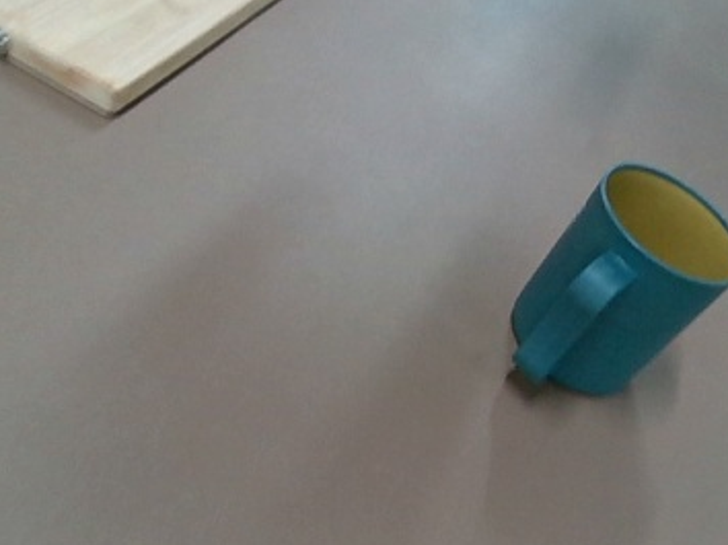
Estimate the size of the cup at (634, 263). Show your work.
Physical size ≈ 12.6 cm
Endpoints: (524, 374), (700, 198)
Size in the image = √((700 − 524)² + (374 − 198)²) = 249 px
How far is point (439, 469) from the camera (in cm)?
34.4
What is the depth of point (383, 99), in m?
0.525
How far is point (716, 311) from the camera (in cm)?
51.6
